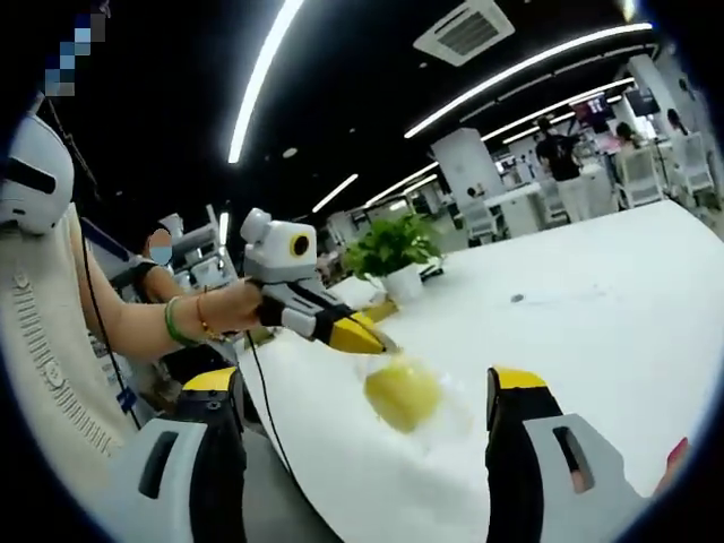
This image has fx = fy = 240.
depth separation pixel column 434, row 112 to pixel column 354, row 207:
2134 millimeters
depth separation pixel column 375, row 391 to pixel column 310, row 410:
249 millimeters
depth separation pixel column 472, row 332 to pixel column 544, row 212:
1939 millimeters
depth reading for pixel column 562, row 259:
535 millimeters
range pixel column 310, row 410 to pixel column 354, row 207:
5399 millimeters
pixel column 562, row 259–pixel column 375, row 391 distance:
688 millimeters
